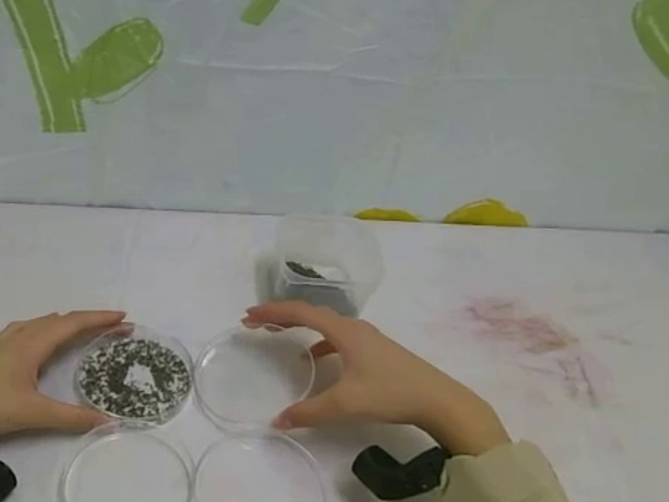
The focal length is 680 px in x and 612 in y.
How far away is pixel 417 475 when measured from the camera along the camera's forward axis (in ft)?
1.539

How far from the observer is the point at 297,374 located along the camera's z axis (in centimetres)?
57.5

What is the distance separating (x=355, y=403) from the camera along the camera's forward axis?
46.9 cm

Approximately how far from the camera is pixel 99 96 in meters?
0.550

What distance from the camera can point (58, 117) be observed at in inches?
22.16

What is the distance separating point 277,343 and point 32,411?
0.210 metres

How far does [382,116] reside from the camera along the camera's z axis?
0.617m

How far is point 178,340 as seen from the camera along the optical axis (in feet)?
1.846

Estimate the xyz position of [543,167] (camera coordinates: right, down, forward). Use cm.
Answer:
(20.0, -9.1, 72.1)

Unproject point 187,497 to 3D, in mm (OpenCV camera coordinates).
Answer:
(-101, 186, 476)

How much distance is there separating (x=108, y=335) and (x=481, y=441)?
287 mm

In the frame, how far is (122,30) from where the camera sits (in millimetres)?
503

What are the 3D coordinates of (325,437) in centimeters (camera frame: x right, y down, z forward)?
(-0.8, 15.2, 53.3)

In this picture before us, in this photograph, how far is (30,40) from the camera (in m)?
0.502

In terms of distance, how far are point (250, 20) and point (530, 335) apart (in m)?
0.390
